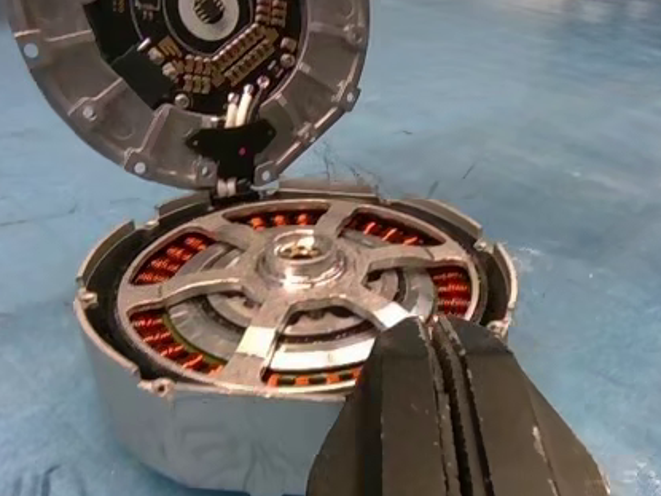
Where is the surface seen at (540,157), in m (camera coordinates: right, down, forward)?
(0.111, -0.047, 0.323)

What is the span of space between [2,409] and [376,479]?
0.12 meters

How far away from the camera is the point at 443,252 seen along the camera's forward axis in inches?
5.90

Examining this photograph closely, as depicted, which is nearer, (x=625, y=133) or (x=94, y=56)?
(x=94, y=56)

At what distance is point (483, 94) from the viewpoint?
42.3cm

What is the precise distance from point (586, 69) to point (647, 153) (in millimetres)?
208

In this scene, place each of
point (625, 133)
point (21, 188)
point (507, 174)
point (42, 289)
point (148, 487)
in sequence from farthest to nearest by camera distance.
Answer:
point (625, 133)
point (507, 174)
point (21, 188)
point (42, 289)
point (148, 487)

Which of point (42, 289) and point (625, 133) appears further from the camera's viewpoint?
point (625, 133)

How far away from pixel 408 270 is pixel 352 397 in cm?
6.9

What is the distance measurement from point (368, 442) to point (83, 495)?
3.36 inches

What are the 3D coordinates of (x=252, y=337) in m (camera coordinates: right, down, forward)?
(-0.015, 0.018, 0.123)

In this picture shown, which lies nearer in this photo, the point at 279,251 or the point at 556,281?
the point at 279,251

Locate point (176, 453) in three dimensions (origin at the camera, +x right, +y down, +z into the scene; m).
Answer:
(-0.028, 0.037, 0.114)

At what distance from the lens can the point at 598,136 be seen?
358mm

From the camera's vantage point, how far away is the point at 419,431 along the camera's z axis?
68 millimetres

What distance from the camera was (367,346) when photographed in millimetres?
123

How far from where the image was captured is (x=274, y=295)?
134 millimetres

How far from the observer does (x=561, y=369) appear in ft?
0.57

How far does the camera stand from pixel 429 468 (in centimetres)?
6.3

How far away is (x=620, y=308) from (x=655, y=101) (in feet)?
1.01

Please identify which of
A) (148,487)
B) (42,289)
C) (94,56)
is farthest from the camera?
(42,289)

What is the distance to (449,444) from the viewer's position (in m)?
0.07

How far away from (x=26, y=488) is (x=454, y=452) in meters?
0.10
